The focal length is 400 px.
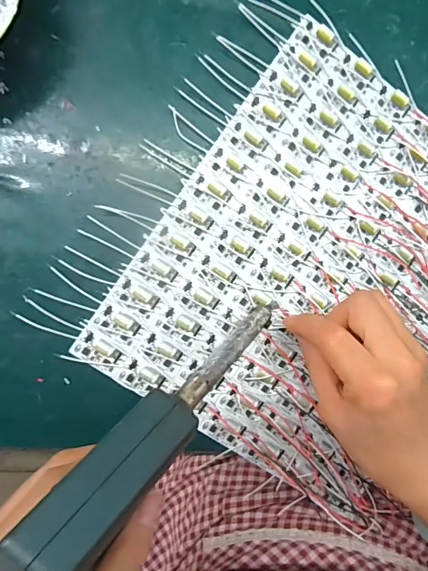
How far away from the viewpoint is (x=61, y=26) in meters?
0.30

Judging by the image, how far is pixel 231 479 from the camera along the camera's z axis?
1.265 ft

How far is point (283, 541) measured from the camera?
325mm

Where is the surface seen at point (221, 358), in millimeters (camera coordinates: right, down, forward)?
(7, 40, 214)

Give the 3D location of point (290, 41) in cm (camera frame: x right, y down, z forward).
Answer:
(5.8, -17.0, 28.7)

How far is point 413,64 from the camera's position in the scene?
28.9cm

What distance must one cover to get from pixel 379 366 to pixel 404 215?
135 mm

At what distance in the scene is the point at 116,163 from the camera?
29.8 cm

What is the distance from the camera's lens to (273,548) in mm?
322

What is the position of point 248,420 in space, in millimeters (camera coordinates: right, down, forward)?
(29, 102, 295)

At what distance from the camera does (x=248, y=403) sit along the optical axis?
28.9 cm

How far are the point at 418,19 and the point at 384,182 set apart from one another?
0.12m

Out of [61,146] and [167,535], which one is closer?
[61,146]

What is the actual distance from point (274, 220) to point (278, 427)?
0.502 feet

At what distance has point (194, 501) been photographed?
39.7 centimetres

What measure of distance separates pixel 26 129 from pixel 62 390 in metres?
0.18

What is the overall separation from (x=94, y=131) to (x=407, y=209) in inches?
9.02

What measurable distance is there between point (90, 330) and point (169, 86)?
0.579 ft

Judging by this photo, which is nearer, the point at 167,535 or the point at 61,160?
the point at 61,160

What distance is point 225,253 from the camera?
29.2 centimetres

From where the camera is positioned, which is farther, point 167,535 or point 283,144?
point 167,535
